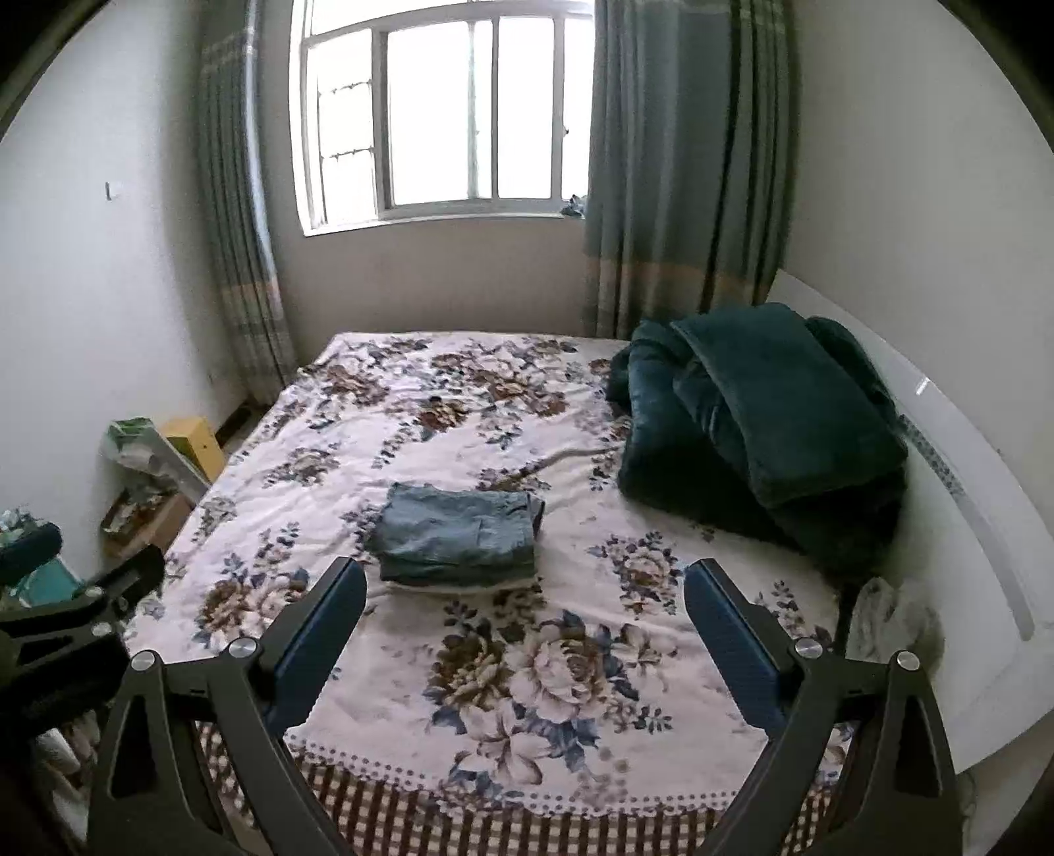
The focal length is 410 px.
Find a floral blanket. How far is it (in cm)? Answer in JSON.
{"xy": [572, 706], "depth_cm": 61.0}
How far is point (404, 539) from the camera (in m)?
0.75
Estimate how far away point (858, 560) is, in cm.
70.9
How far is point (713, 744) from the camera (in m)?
0.52
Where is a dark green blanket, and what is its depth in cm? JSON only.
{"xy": [763, 432], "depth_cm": 80.9}
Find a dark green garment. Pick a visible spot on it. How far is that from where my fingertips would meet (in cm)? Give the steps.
Where the fingertips would meet: pixel (529, 555), depth ≈ 12.9 cm
Dark green garment: pixel (433, 536), depth ≈ 76.9 cm
Ahead = object depth - fingertip depth = 76.9 - 12.9 = 64.0 cm
Right of the fingertips ≈ -18.2 cm
Down from the fingertips ≈ 14.5 cm
Distance = √(ahead² + right² + down²) = √(64.0² + (-18.2)² + 14.5²) = 68.1 cm
